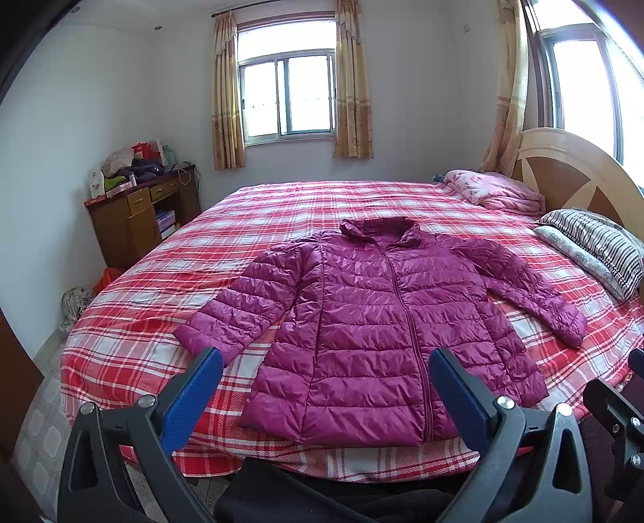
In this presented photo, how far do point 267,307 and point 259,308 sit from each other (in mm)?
15

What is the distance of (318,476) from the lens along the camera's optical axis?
23.7 centimetres

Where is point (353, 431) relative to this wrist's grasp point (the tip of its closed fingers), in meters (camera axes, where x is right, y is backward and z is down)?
(0.034, -0.118, 0.146)

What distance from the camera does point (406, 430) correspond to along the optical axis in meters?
0.245

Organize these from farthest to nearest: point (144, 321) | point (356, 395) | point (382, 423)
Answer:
1. point (144, 321)
2. point (356, 395)
3. point (382, 423)

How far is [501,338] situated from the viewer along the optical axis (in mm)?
333

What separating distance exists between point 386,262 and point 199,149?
2.588 meters

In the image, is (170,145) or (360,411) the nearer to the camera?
(360,411)

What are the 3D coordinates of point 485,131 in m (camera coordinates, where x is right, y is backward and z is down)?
(1.435, -1.572, -1.290)

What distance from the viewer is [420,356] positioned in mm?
330

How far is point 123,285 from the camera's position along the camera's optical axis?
52.3 cm

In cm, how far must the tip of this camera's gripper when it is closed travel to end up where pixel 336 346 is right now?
23.4

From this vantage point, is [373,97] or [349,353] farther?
[373,97]

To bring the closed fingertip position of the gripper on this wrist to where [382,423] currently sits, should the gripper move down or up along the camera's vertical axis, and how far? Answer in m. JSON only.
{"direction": "down", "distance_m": 0.140}

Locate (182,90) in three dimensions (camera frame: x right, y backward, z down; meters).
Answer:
(-1.554, -1.804, -2.046)

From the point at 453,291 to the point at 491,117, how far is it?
6.741ft

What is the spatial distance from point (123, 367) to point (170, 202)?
7.585 ft

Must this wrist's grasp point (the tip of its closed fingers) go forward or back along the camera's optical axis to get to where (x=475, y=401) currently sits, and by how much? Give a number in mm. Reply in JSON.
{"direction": "back", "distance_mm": 65}

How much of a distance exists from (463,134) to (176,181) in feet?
9.578

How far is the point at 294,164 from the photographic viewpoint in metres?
2.300

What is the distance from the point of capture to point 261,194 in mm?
1326

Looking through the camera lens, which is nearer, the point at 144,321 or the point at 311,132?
the point at 144,321

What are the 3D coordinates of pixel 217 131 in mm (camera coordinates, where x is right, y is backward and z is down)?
(-1060, -2007, -1452)

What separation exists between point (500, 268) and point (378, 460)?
494 millimetres

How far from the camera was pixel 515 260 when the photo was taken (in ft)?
1.541

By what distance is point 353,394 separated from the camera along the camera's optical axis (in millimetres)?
291

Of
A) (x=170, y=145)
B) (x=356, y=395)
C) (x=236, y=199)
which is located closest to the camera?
(x=356, y=395)
